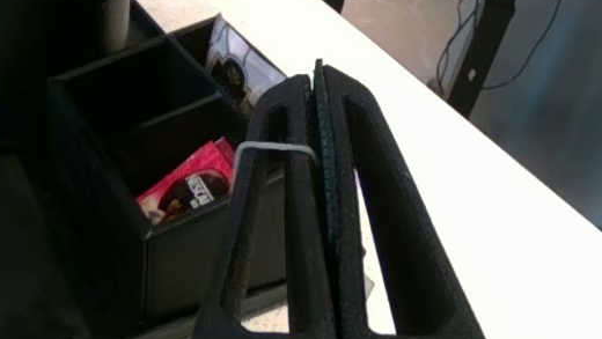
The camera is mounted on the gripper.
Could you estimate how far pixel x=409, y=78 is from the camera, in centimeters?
approx. 66.2 cm
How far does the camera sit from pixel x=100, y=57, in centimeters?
approx. 48.6 cm
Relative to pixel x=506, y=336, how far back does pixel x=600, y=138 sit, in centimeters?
approx. 117.1 cm
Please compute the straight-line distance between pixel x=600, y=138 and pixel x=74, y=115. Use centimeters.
approx. 142.5 cm
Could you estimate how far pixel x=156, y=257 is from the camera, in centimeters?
approx. 36.4 cm
